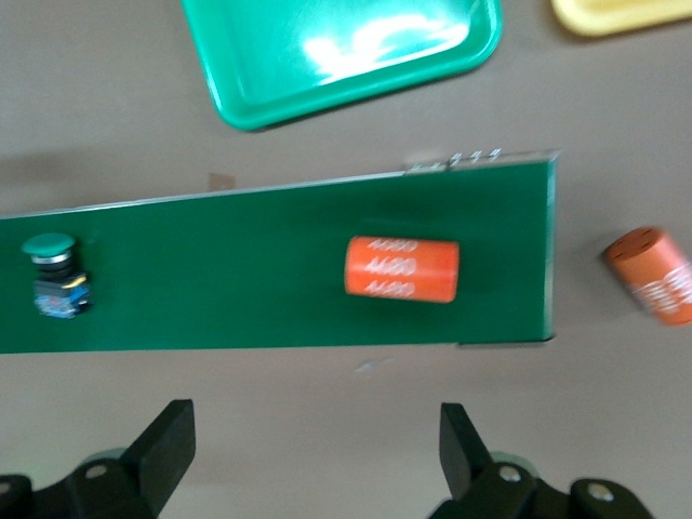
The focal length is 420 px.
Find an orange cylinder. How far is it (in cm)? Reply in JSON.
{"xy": [385, 267], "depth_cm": 31.8}
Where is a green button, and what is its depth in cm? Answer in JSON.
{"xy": [54, 243], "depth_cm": 39.5}
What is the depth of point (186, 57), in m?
0.394
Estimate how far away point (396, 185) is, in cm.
33.1
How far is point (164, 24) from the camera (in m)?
0.387
